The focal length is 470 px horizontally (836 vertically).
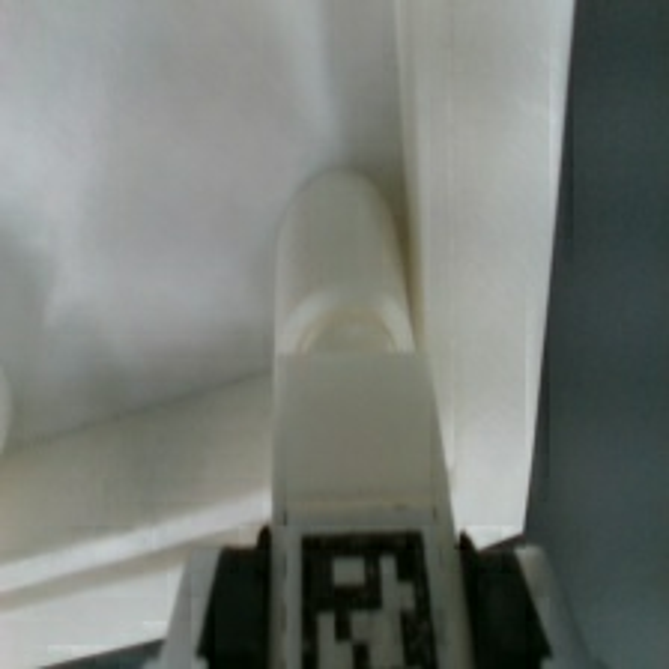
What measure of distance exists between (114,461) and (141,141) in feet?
0.193

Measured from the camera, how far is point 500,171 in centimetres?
9.5

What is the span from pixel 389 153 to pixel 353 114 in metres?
0.011

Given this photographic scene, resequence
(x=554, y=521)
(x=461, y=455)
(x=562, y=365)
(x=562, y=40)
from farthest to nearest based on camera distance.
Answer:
(x=554, y=521) → (x=562, y=365) → (x=461, y=455) → (x=562, y=40)

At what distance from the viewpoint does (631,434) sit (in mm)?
175

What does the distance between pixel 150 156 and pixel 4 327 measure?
57 mm

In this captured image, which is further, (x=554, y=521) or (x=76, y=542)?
(x=554, y=521)

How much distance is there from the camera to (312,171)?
0.123m

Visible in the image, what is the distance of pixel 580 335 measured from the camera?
15.4cm

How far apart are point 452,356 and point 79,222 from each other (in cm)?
9.8

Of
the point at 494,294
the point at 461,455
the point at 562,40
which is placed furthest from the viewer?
the point at 461,455

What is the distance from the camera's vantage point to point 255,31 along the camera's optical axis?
0.354 ft

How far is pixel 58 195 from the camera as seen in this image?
0.120 m

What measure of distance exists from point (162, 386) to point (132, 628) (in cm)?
4.5

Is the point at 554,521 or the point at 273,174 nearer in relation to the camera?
the point at 273,174

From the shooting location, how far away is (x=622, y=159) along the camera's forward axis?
130 mm

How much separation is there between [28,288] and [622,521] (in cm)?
22.1

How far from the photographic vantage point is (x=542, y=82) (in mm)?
88

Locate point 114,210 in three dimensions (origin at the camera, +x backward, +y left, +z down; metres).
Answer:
(-0.123, 0.058, -0.017)

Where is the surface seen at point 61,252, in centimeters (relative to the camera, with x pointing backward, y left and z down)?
(-12.7, 7.5, -1.2)

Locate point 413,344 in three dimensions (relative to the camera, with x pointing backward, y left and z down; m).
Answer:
(-0.116, -0.018, 0.002)

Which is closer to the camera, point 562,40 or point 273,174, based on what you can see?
point 562,40

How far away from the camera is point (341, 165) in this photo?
0.123 meters
